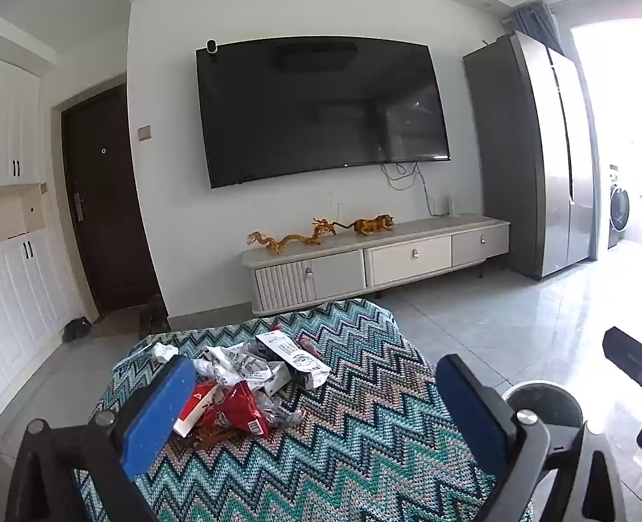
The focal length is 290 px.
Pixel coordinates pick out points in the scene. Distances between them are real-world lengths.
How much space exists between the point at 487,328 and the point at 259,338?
1.239 m

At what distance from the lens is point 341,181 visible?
5.632 ft

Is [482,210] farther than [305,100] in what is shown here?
Yes

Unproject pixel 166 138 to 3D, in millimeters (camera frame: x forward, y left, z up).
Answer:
(1426, 908, 733)

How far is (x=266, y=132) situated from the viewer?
1494 millimetres

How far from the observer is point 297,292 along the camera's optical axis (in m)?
1.519

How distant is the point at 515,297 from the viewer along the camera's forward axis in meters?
1.476

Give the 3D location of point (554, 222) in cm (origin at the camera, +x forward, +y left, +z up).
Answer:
(149.0, -160.1, 28.1)

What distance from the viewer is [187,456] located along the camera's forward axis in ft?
0.941

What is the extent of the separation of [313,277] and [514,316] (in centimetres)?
113.4

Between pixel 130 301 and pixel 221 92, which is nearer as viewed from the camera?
pixel 221 92

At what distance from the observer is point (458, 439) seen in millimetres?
270

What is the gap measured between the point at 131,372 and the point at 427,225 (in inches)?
69.28

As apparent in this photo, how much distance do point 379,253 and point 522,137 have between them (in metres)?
1.316

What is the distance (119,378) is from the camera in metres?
0.449

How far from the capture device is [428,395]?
0.357m

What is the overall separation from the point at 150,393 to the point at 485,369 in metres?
1.221

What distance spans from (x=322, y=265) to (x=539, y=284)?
1511 mm

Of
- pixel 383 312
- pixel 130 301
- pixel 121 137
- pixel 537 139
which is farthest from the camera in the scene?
pixel 130 301

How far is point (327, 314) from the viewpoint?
2.114ft

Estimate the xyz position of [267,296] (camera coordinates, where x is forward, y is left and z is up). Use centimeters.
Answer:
(148.5, 28.1, -18.2)

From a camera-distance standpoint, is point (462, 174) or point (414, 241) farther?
point (462, 174)

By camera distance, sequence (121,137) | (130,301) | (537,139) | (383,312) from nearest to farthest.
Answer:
(383,312) < (537,139) < (121,137) < (130,301)
